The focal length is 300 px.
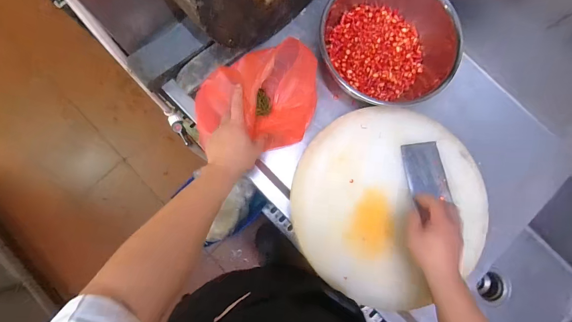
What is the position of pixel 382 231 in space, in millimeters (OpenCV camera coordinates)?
(185, 134, 569)

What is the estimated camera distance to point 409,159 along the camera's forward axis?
23.88 inches

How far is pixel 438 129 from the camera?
24.56 inches

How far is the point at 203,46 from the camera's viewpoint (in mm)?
635

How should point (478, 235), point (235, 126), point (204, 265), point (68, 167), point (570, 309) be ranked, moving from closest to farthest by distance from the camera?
1. point (235, 126)
2. point (478, 235)
3. point (570, 309)
4. point (204, 265)
5. point (68, 167)

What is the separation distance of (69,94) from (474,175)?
76.19 inches

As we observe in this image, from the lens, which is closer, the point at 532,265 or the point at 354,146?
the point at 354,146

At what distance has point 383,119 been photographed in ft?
1.998

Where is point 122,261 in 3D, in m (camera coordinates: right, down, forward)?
(-0.190, 0.116, 0.345)

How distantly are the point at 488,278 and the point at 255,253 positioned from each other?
92.5 cm

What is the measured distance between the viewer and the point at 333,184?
23.06 inches

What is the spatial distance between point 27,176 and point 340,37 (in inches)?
70.35

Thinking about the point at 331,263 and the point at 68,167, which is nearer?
the point at 331,263

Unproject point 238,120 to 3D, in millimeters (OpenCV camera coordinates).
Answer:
(-84, -71, 524)

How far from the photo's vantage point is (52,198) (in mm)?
1551

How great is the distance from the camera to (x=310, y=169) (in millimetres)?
590

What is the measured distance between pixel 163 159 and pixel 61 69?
829mm

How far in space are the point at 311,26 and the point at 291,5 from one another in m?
0.077

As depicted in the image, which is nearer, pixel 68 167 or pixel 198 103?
pixel 198 103

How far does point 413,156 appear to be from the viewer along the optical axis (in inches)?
23.95

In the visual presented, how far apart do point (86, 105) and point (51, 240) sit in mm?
707

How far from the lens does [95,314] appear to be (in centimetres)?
27.3

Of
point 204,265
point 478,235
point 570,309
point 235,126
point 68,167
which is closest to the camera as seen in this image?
point 235,126
